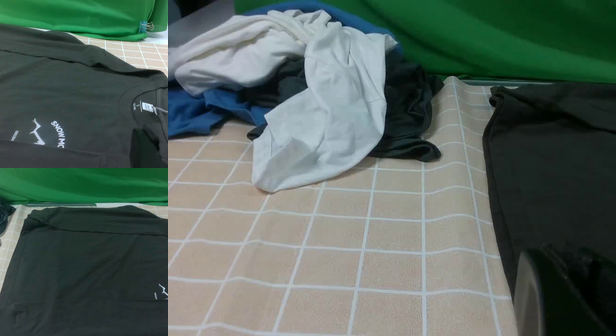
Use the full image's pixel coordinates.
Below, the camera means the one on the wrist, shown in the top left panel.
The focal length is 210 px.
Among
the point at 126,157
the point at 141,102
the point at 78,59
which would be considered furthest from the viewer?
the point at 78,59

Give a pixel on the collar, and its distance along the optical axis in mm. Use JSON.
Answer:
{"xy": [163, 112], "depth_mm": 380}

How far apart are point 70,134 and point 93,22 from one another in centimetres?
41.5

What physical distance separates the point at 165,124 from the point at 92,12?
0.39 metres

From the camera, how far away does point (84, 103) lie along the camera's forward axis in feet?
1.26

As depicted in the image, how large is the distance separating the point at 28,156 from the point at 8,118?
84 millimetres

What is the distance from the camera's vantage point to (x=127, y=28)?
2.096 feet

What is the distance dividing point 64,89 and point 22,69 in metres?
0.12

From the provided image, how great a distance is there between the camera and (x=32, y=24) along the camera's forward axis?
2.116ft

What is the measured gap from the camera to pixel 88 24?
2.108ft

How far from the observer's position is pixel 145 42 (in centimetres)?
65.6

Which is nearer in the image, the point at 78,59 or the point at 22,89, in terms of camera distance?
the point at 22,89

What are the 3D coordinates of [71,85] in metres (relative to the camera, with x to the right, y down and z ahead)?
(-0.024, 0.004, 0.426)

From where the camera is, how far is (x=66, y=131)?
32.3 centimetres

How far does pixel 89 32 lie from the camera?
2.141ft

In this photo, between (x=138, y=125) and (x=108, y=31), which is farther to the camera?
(x=108, y=31)

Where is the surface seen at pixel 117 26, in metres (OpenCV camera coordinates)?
(0.102, -0.173, 0.638)

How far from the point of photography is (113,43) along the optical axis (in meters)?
0.63
